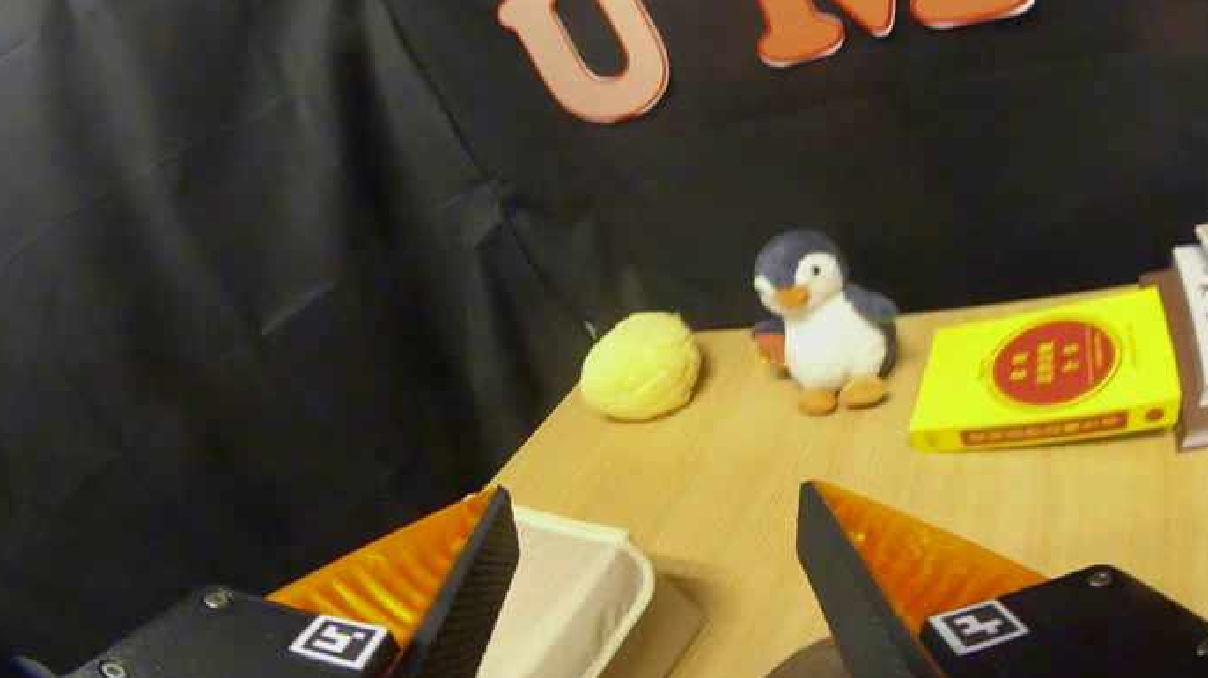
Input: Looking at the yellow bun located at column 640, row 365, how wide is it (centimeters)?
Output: 15.5 centimeters
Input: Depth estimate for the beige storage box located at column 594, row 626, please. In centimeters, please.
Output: 31.5 centimeters
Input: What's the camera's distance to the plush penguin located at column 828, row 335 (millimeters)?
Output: 627 millimeters
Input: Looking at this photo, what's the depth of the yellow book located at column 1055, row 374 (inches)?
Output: 17.7 inches
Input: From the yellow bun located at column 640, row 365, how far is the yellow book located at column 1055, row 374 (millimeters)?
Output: 495 millimeters
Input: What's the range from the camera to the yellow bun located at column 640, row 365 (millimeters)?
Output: 732 millimeters
